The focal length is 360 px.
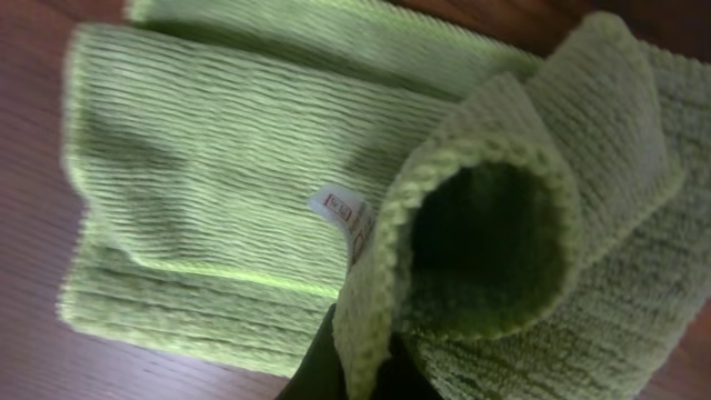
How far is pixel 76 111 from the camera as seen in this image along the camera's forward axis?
11.0 centimetres

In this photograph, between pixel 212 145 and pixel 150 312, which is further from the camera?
pixel 150 312

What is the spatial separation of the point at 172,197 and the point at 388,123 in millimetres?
69

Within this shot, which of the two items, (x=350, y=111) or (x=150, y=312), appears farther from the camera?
(x=150, y=312)

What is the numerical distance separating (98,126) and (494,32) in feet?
0.409

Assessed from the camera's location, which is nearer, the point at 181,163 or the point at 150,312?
the point at 181,163

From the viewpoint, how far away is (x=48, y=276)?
0.133 m

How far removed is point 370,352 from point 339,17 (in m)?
0.096

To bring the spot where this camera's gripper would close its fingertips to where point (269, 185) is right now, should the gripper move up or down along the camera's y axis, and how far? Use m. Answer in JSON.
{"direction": "up", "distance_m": 0.039}

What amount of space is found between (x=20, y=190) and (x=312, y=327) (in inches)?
4.41

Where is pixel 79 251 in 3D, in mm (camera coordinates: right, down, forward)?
(-99, 19, 130)

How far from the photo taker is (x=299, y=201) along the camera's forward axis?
0.360ft

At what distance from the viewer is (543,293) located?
0.078 metres

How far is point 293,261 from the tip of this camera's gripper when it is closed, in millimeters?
30

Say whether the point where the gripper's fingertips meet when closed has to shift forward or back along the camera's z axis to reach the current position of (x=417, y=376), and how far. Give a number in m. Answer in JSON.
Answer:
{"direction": "back", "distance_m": 0.036}

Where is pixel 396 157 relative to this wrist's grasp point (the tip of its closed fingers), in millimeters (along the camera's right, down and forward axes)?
(14, -48, 19)

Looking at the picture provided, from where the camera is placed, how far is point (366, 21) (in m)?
0.112

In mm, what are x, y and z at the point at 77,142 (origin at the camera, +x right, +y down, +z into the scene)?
(-80, -16, 104)

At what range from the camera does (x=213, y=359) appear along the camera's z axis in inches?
5.29

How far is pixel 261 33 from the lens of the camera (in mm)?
113

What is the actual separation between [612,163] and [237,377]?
15.0cm

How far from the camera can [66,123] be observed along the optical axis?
0.118 m

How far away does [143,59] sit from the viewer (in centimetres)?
10.2

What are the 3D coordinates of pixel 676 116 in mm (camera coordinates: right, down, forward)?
(99, -25, 109)
